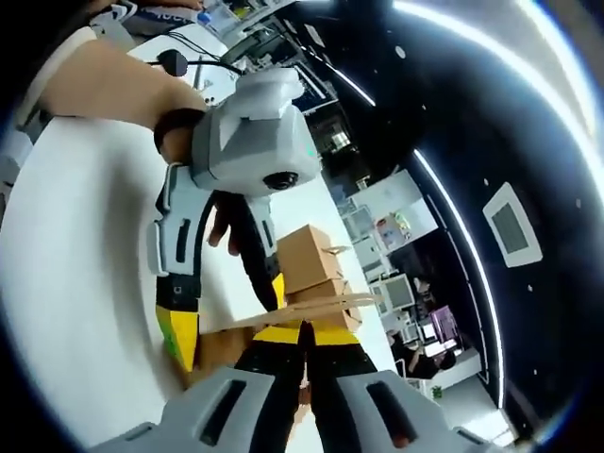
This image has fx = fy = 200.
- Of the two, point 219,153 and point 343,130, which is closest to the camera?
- point 219,153
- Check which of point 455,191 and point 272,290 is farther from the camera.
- point 455,191
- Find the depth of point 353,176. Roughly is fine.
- 5.3 metres
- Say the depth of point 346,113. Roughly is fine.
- 4.8 metres
